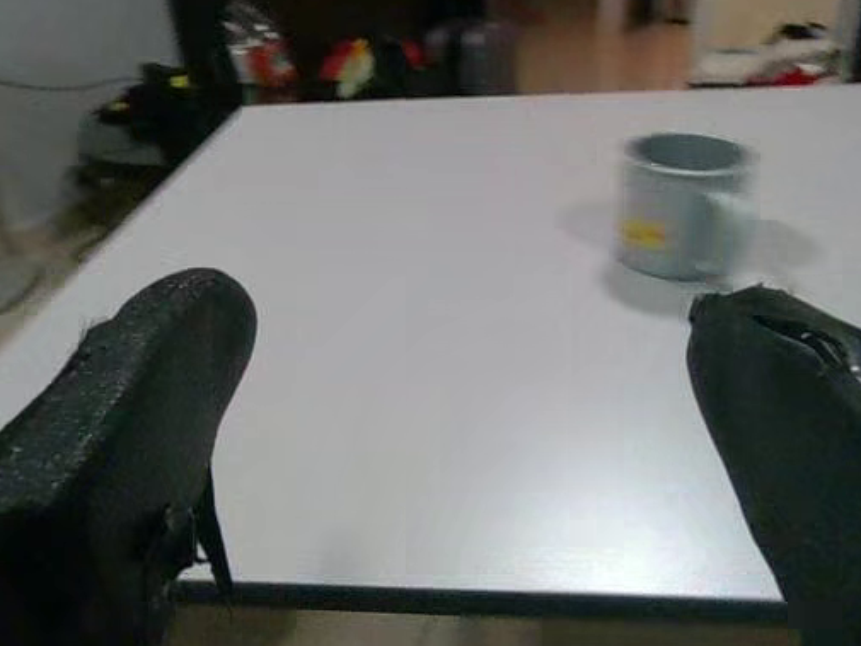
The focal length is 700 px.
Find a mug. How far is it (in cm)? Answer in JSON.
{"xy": [682, 205], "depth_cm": 39.4}
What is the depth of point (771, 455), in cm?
8.0
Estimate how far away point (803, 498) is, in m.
0.075
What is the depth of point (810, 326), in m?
0.078
